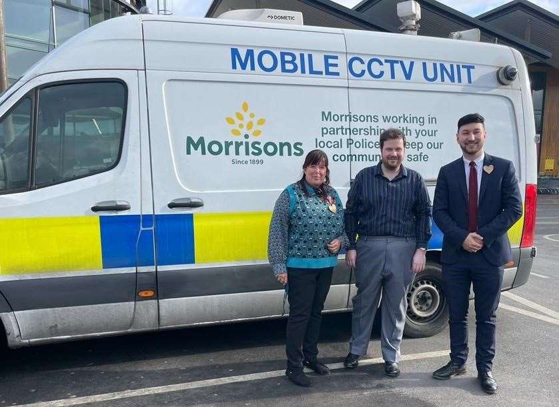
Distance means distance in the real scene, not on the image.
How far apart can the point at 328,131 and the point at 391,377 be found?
6.45 feet

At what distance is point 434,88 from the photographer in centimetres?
419

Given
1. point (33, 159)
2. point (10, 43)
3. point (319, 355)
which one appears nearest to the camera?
point (33, 159)

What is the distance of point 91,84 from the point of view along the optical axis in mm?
3420

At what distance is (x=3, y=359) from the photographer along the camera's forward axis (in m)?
3.87

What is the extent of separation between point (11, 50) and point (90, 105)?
1006 centimetres

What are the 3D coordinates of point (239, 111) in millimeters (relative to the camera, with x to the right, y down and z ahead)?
(-309, -707, 3662)

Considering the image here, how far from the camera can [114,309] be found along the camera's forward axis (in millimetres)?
3469

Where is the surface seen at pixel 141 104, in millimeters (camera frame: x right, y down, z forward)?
(-1001, -716, 3459)

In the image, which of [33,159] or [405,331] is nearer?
[33,159]

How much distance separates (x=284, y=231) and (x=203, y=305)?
2.98 ft

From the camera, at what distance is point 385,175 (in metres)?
3.51

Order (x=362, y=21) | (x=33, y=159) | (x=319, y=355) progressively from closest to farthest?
(x=33, y=159) < (x=319, y=355) < (x=362, y=21)

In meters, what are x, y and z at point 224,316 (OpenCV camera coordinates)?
(-0.43, 0.88, 3.72)

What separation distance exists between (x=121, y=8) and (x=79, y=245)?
15.4m

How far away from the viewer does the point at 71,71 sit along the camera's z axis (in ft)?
11.0

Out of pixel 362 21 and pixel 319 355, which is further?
pixel 362 21

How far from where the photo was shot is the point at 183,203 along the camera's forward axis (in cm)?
351

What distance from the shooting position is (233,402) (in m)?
3.20

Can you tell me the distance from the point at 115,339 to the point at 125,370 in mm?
687

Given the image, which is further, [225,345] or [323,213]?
[225,345]

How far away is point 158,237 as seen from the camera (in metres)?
3.49

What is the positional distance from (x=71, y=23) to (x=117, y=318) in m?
12.6
